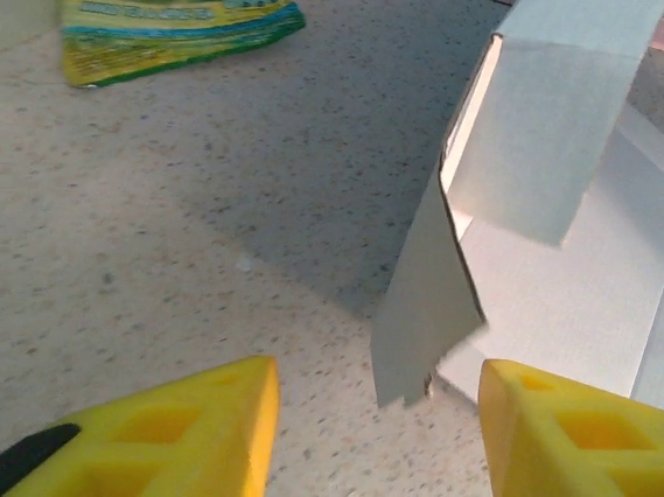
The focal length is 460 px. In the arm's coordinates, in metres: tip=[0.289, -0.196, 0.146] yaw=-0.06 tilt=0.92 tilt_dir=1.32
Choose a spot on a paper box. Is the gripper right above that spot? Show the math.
Paper box: at (559, 288)
Going straight down, the gripper lands at: (310, 405)
Gap right in the picture ≈ 0.140 m
Gap up in the picture ≈ 0.066 m
Picture right, in the arm's axes = (cos(yaw), sin(yaw)) = (cos(-0.06), sin(-0.06)) = (0.998, -0.060)
Picture up, in the arm's axes = (-sin(yaw), cos(yaw)) = (0.060, 0.998)
Move = gap right × picture right + gap up × picture up = 0.140 × (0.998, -0.060) + 0.066 × (0.060, 0.998) = (0.144, 0.057) m
Goal = tip + move = (0.289, -0.196) + (0.144, 0.057) = (0.433, -0.139) m
Distance to move = √(0.144² + 0.057²) = 0.155 m
Lined up (within 0.02 m)? 0.155 ≥ 0.02, so no
